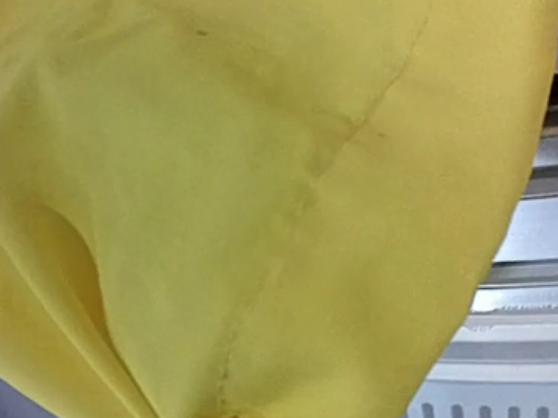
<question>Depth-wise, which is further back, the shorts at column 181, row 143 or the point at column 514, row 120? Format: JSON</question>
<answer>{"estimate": "shorts at column 181, row 143"}</answer>
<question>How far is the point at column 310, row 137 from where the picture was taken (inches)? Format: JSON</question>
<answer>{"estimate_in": 5.7}</answer>
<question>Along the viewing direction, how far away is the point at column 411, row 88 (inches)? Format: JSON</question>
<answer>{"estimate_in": 5.2}</answer>
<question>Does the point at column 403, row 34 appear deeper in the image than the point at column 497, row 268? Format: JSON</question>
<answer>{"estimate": false}</answer>
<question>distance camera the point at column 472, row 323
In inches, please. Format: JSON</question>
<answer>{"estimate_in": 6.4}</answer>
